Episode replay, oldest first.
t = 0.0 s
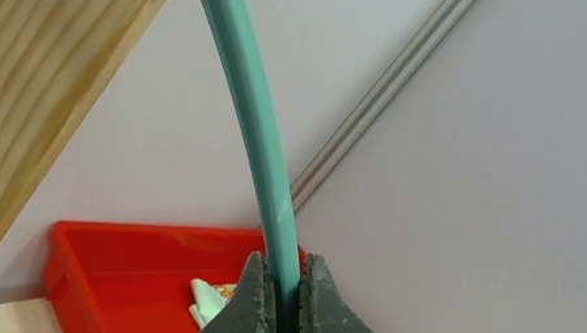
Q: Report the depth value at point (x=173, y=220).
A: About 772 mm.
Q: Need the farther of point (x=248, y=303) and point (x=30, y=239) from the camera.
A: Point (x=30, y=239).
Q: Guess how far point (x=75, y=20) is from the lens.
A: About 189 mm.
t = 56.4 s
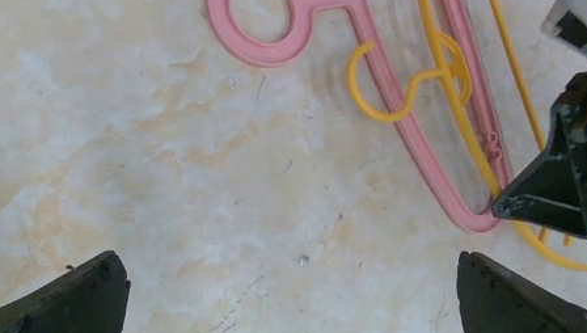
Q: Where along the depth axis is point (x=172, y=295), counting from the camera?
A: About 336 mm.
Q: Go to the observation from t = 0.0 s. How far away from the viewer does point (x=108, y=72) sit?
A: About 202 mm.
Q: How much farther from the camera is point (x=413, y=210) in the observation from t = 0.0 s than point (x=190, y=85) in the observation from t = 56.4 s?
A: 479 mm.
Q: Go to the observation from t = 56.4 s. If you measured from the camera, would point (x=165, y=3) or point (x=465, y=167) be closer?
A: Point (x=165, y=3).
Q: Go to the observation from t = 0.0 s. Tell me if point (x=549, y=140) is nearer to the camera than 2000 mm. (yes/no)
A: Yes.
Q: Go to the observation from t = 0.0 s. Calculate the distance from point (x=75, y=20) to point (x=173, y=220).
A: About 603 mm.
